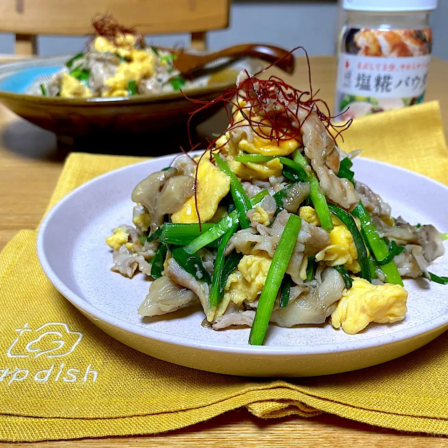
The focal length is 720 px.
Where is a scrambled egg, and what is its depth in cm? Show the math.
Location: (369, 305)
Endpoints: (331, 317), (407, 295)
Size in the image = √((407 − 331)² + (317 − 295)²) = 79 px
Actual size ≈ 3.3 cm
Distance = focal length × actual size ÷ size in the image = 720 × 3.3 ÷ 79 = 30.1 cm
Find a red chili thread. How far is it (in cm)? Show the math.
Location: (273, 118)
Endpoints: (188, 126), (324, 101)
Size in the image = √((324 − 188)² + (126 − 101)²) = 138 px
Actual size ≈ 6.5 cm
Distance = focal length × actual size ÷ size in the image = 720 × 6.5 ÷ 138 = 33.9 cm
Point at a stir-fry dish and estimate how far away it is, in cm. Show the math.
Location: (116, 67)
Endpoints: (40, 85), (193, 81)
Size in the image = √((193 − 40)² + (85 − 81)²) = 153 px
Actual size ≈ 11.3 cm
Distance = focal length × actual size ÷ size in the image = 720 × 11.3 ÷ 153 = 53.2 cm
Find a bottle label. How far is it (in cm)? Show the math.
Location: (381, 70)
Endpoints: (336, 98), (431, 38)
Size in the image = √((431 − 336)² + (98 − 38)²) = 112 px
Actual size ≈ 7.3 cm
Distance = focal length × actual size ÷ size in the image = 720 × 7.3 ÷ 112 = 46.9 cm
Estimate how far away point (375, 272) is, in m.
0.33
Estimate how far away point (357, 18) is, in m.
0.49
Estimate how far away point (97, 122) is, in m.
0.45
